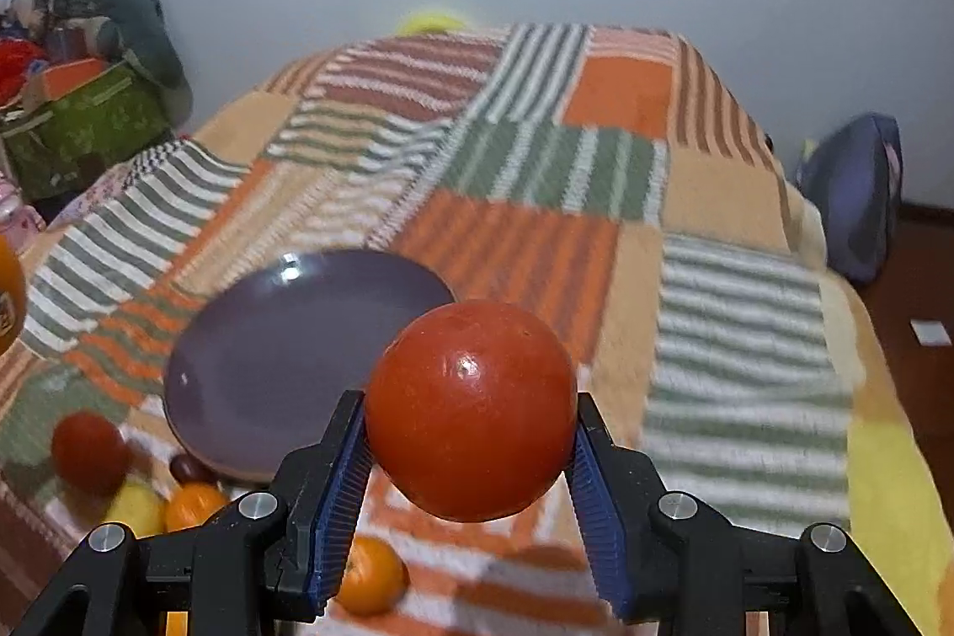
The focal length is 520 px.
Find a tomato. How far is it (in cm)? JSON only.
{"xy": [471, 410], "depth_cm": 9.1}
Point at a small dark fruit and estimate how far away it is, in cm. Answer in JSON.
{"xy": [189, 467], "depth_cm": 24.1}
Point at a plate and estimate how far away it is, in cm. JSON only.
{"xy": [301, 347], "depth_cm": 32.4}
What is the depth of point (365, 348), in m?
0.318
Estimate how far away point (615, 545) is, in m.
0.070
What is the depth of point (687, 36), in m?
1.178
